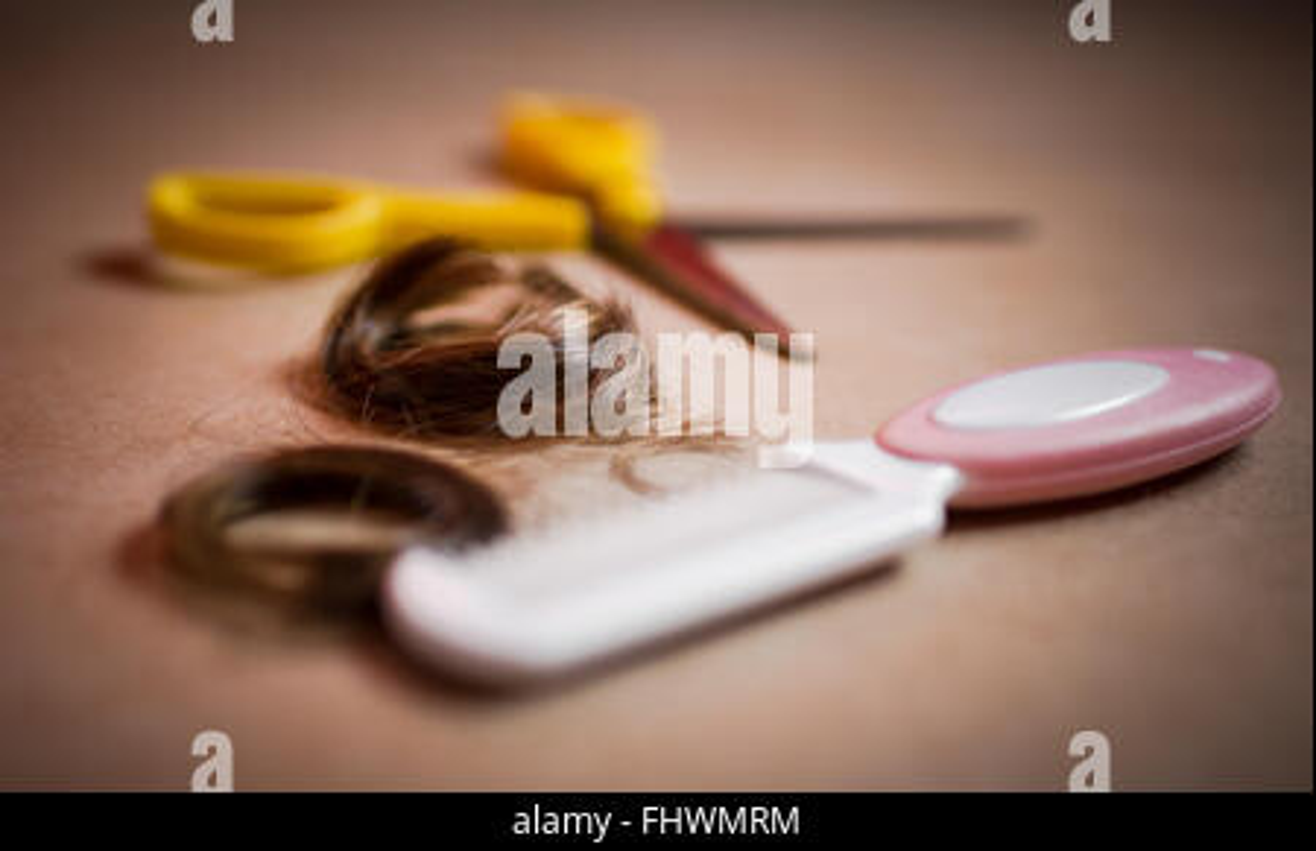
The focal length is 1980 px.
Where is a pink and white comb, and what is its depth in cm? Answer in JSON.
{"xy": [823, 507], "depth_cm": 27.1}
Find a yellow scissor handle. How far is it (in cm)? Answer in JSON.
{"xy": [340, 220], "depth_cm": 37.6}
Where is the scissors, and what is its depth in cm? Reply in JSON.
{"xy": [545, 217], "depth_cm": 39.3}
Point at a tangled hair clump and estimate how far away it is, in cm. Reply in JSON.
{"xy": [448, 349], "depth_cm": 31.1}
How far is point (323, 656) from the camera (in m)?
0.26
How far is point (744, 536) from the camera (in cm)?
26.1
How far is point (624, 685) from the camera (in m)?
0.25
